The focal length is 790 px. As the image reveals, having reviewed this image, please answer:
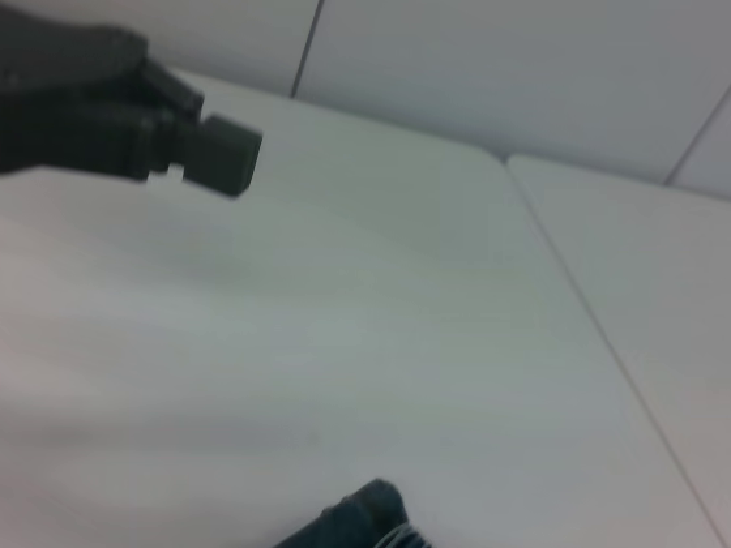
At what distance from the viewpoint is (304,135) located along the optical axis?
1.988ft

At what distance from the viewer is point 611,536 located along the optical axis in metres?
0.396

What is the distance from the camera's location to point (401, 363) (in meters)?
0.442

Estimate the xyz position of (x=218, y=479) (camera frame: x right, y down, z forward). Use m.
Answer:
(-0.064, 0.089, 0.342)

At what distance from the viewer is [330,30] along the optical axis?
0.624 meters

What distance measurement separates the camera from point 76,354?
36.7 cm

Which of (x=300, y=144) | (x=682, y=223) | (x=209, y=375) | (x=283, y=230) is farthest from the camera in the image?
(x=682, y=223)

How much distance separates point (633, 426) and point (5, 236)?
0.366m

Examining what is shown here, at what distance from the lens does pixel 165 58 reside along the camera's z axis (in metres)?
0.622

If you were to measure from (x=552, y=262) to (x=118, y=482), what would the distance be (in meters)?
0.367

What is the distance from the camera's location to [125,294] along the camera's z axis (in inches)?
16.11

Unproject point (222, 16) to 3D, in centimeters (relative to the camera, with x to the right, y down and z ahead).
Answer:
(-10.8, -19.5, 60.7)

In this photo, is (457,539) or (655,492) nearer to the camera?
(457,539)

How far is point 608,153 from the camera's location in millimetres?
731

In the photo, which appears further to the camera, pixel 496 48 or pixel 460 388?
pixel 496 48

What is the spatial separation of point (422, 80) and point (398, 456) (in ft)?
1.219

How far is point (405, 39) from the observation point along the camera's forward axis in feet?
2.085

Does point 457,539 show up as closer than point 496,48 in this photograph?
Yes

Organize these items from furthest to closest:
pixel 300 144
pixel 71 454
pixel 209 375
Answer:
pixel 300 144
pixel 209 375
pixel 71 454

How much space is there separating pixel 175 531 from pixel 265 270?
18.2cm

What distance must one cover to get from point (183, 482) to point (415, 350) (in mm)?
166

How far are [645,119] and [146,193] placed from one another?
1.491ft

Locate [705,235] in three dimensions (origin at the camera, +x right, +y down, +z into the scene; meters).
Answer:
(0.303, -0.034, 0.711)
